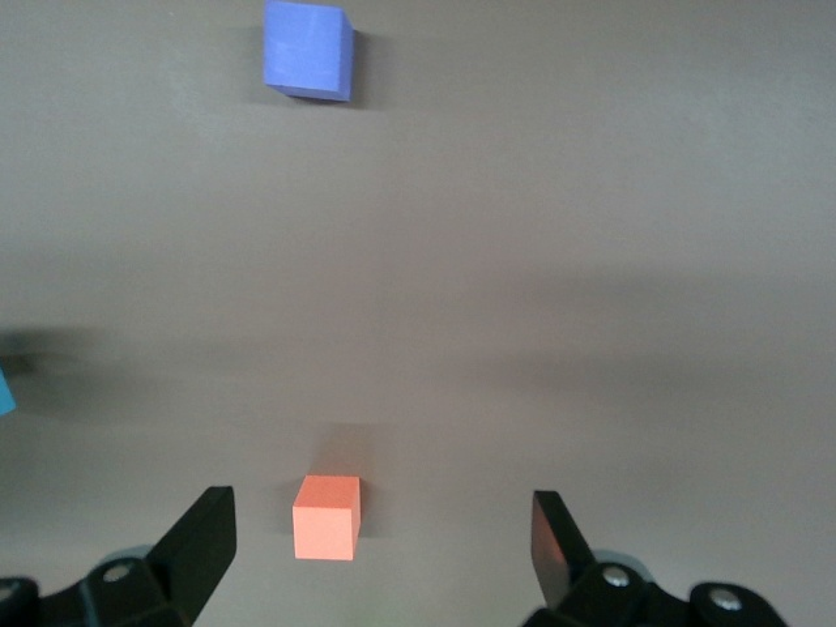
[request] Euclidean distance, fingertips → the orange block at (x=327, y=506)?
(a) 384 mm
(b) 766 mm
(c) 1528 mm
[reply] a
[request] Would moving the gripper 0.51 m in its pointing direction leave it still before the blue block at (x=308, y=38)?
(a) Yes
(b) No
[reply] b
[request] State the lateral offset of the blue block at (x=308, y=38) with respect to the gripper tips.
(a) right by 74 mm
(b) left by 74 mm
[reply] b
